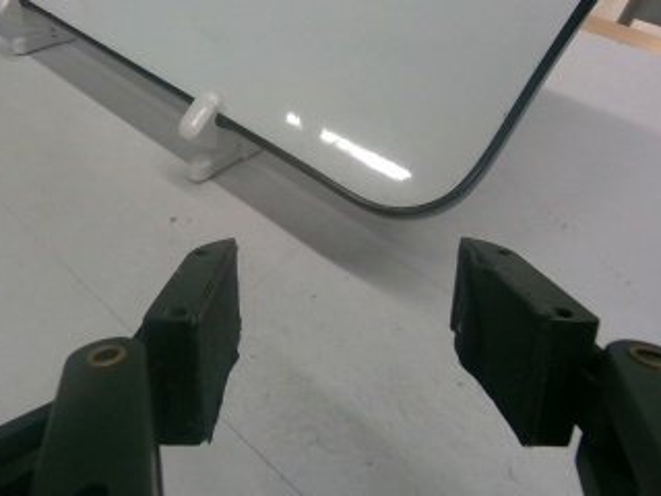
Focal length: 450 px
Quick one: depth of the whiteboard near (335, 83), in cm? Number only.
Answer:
17.5
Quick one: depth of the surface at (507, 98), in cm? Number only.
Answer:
15.4
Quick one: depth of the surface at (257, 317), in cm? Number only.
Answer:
16.5
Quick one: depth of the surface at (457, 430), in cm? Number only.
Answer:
14.5
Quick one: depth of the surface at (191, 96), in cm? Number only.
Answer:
19.7
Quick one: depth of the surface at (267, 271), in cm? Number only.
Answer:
17.9
